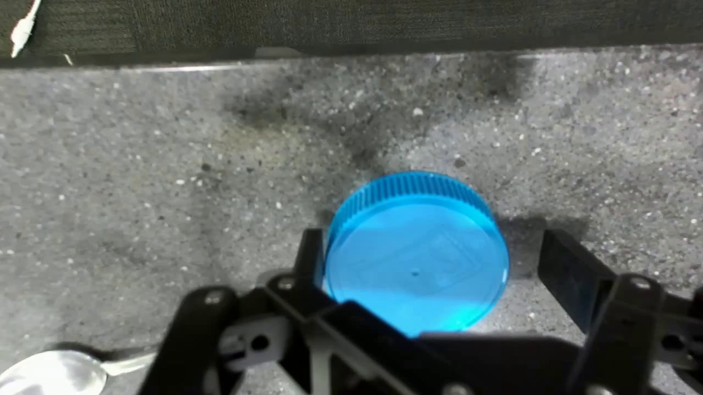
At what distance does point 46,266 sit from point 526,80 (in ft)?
0.707

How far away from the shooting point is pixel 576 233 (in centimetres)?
16.8

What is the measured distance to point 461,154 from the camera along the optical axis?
6.09 inches

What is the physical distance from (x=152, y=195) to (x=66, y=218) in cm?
4.0

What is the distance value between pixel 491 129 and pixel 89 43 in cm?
124.5

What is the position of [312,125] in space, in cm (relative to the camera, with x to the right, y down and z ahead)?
(-1.6, -2.7, 15.1)

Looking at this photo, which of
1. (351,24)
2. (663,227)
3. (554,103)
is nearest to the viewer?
(554,103)

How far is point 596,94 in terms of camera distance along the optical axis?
0.143 m

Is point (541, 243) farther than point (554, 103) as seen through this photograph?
Yes

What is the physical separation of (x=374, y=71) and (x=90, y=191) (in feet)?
0.405

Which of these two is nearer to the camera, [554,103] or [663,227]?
[554,103]

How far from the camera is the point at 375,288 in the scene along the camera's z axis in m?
0.152

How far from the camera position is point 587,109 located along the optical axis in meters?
0.146

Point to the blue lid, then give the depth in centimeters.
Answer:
(417,255), 14.6 centimeters

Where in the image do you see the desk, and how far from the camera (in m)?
(137,181), 0.162 m

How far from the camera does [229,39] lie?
3.445ft

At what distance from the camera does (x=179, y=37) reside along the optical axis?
3.449 ft

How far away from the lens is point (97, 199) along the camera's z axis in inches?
6.51

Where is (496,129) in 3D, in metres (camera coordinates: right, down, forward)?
(0.053, -0.026, 0.150)
